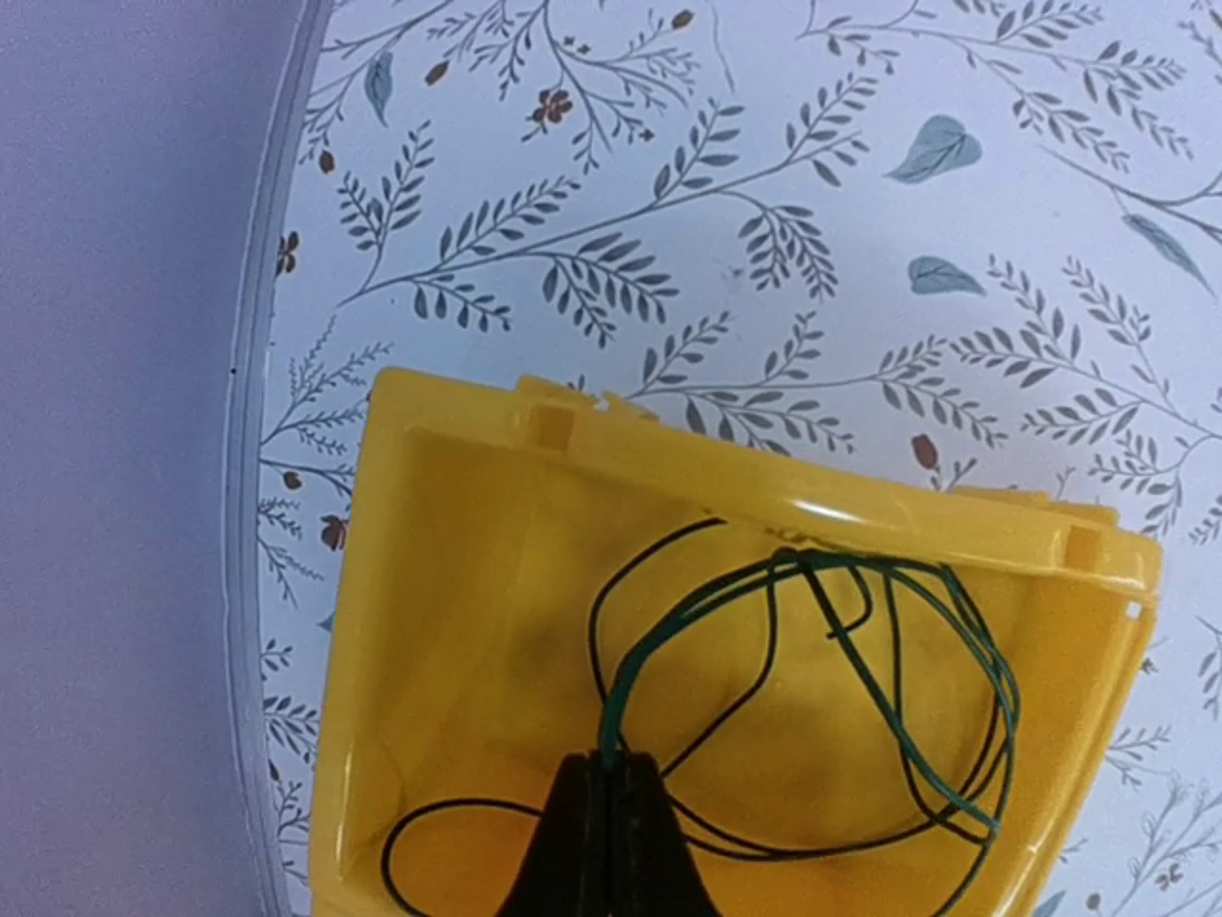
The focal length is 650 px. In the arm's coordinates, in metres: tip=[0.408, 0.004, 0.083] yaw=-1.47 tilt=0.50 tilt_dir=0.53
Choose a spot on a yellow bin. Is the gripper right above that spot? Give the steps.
Yellow bin: pixel (503, 505)
Going straight down, the gripper lands at: (674, 640)
Offset right in the picture ≈ -0.040 m
Offset up in the picture ≈ 0.038 m
Picture right, in the arm's axes = (cos(yaw), sin(yaw)) = (cos(-1.47), sin(-1.47)) = (0.101, -0.995)
Picture up, in the arm's axes = (-sin(yaw), cos(yaw)) = (0.995, 0.101)
Move = offset right · picture right + offset up · picture up = -0.040 · (0.101, -0.995) + 0.038 · (0.995, 0.101) = (0.034, 0.044) m
New position = tip + move = (0.408, 0.004) + (0.034, 0.044) = (0.442, 0.048) m
Distance to move = √(0.034² + 0.044²) = 0.056 m
Lined up (within 0.02 m)? 0.056 ≥ 0.02, so no
